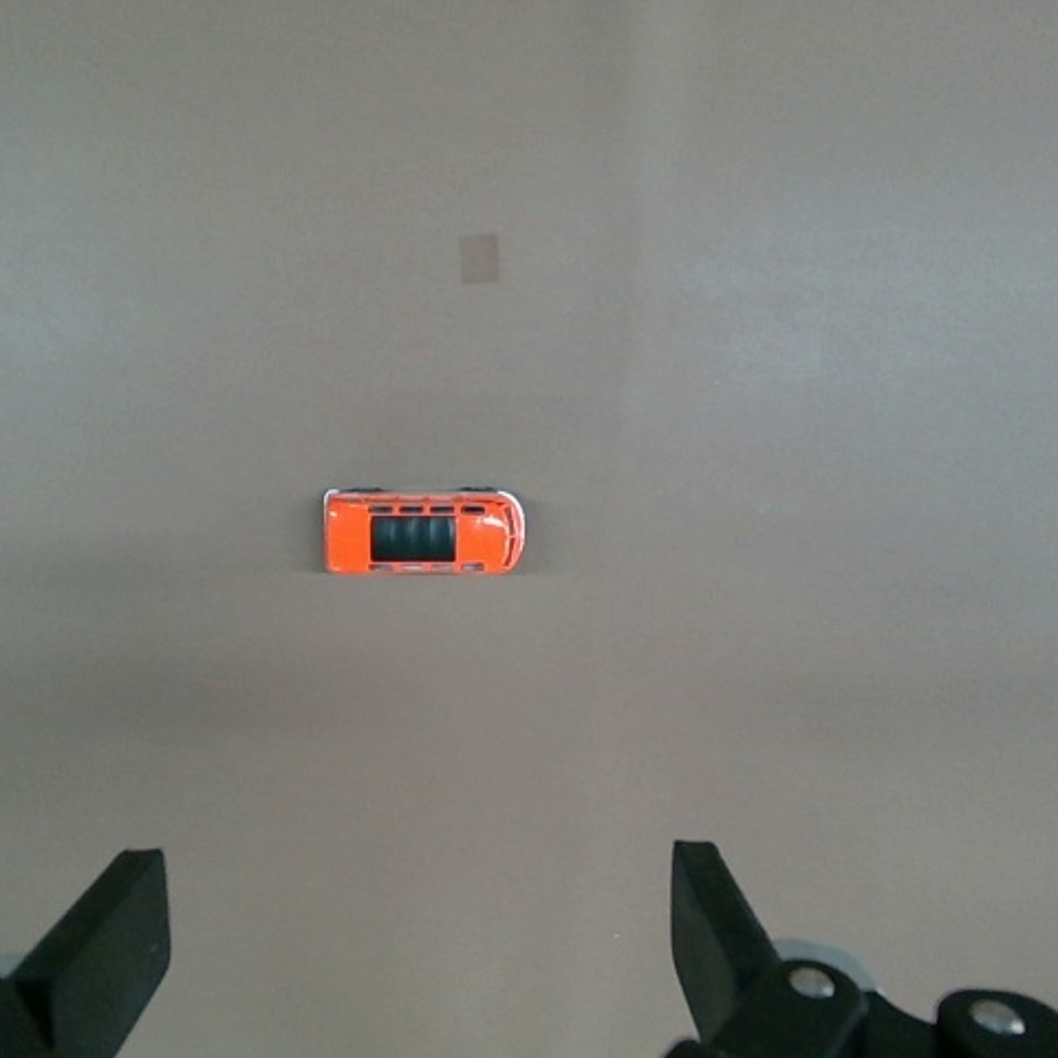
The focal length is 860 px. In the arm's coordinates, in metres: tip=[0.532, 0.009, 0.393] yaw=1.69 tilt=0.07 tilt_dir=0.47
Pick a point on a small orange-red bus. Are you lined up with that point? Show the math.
Small orange-red bus: at (422, 536)
Going straight down, the gripper lands at: (447, 553)
Error right in the picture ≈ -0.015 m
Error up in the picture ≈ 0.011 m
Picture right, in the arm's axes = (cos(yaw), sin(yaw)) = (cos(1.69), sin(1.69)) = (-0.119, 0.993)
Picture up, in the arm's axes = (-sin(yaw), cos(yaw)) = (-0.993, -0.119)
Move = error right × picture right + error up × picture up = -0.015 × (-0.119, 0.993) + 0.011 × (-0.993, -0.119) = (-0.009, -0.016) m
New position = tip + move = (0.532, 0.009) + (-0.009, -0.016) = (0.523, -0.007) m
Length of the move = √((-0.009)² + (-0.016)²) = 0.018 m
Lined up (within 0.02 m)? 0.018 < 0.02, so yes
